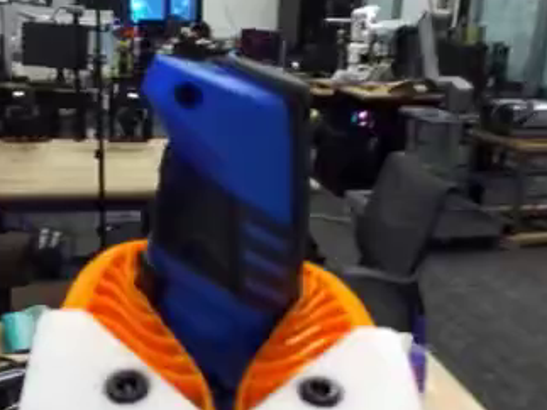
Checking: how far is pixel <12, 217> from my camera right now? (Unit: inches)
Approx. 82.8 inches

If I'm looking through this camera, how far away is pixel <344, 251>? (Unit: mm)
Approx. 2960 millimetres

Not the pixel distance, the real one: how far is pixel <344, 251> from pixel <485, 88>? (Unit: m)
Approx. 2.394 metres

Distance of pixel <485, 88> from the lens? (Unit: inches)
Approx. 186.3 inches

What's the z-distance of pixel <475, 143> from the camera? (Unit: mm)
Approx. 4346 millimetres

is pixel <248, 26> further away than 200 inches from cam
Yes

